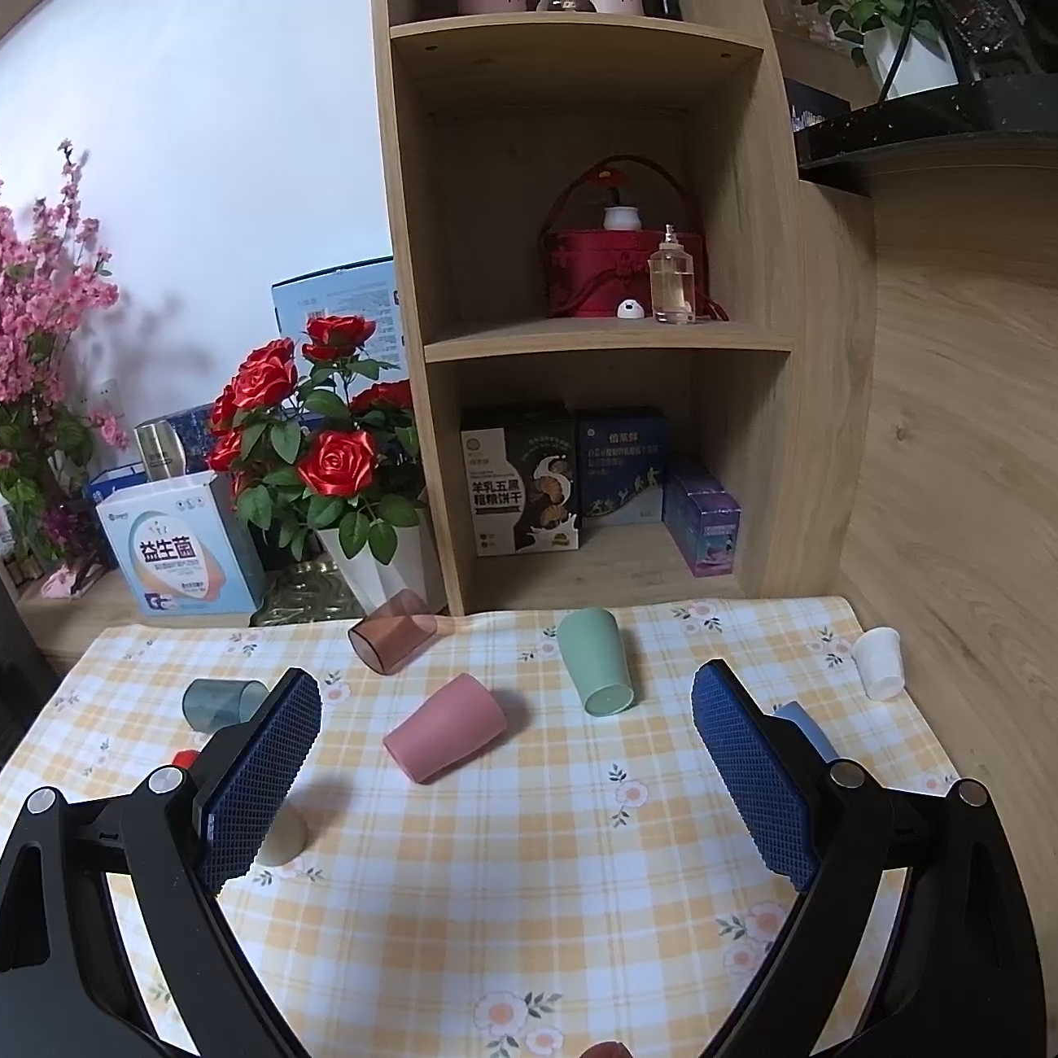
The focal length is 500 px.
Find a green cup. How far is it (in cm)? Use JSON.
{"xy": [596, 662], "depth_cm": 49.6}
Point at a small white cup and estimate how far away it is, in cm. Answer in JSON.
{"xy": [878, 662], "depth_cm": 43.2}
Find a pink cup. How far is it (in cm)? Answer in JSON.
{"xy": [447, 729], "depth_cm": 43.6}
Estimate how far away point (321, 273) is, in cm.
68.9
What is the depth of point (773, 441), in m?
0.553
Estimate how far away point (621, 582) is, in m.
0.748
